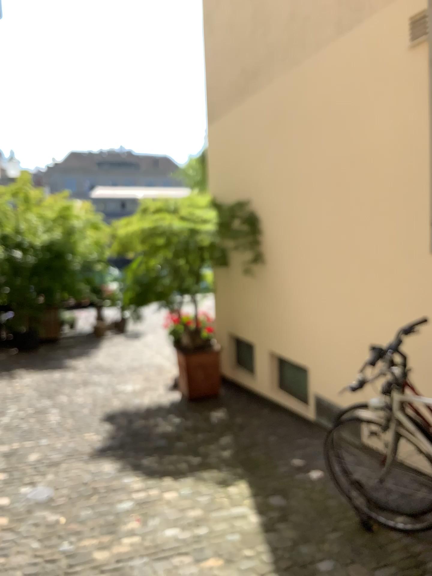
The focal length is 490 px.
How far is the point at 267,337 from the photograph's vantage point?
4.99 meters

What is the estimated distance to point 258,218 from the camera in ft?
16.1

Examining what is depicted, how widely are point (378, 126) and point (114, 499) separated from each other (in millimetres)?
2938

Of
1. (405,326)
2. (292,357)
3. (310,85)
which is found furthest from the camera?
(292,357)

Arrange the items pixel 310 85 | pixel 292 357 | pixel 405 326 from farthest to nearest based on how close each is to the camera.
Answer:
pixel 292 357
pixel 310 85
pixel 405 326

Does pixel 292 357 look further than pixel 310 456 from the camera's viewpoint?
Yes

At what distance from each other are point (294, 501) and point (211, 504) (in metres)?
0.51

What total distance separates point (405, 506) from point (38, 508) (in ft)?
7.09

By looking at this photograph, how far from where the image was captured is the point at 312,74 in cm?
387

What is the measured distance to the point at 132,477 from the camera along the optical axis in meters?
3.45

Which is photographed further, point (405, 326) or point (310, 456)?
point (310, 456)

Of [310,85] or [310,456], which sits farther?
[310,85]

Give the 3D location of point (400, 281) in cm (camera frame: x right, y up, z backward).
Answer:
(116, 3, -310)

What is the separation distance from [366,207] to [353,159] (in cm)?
37

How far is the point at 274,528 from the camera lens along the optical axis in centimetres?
270

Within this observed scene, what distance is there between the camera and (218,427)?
14.7 ft

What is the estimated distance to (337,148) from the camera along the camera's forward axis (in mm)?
3629

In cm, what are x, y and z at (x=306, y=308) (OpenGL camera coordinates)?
(77, -19, -423)

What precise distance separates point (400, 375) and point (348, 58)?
7.59 feet

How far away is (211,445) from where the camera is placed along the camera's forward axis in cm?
402

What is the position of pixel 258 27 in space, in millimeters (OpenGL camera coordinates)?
(397, 2459, -4656)

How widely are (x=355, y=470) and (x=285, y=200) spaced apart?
2.32 metres

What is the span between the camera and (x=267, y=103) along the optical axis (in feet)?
15.1
